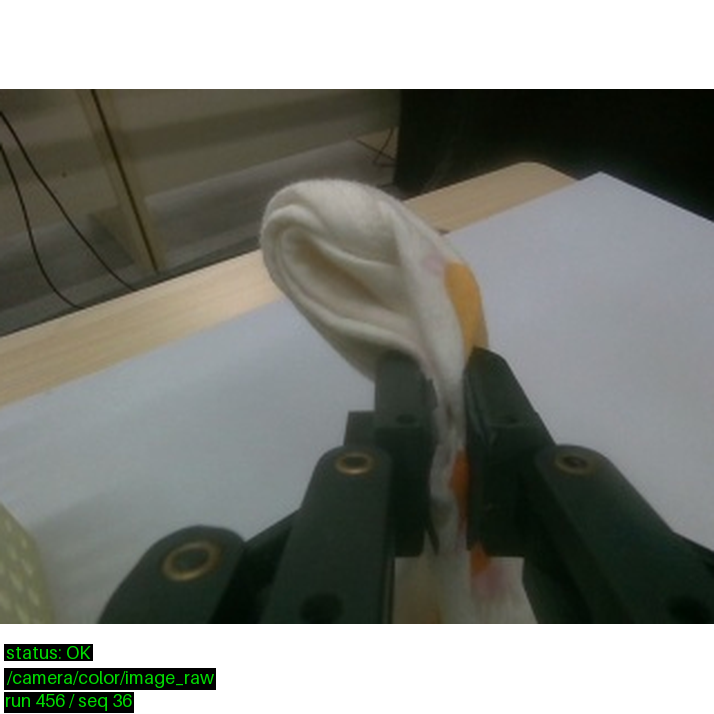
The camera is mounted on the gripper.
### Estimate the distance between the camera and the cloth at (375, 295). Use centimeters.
10.7 cm.

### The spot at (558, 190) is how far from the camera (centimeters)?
52.8 cm.

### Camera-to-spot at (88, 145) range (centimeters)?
118.3 cm.

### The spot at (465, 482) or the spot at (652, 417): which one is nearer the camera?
The spot at (465, 482).

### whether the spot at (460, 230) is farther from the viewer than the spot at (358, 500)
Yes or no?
Yes.

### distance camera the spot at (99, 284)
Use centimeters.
144.1 cm.

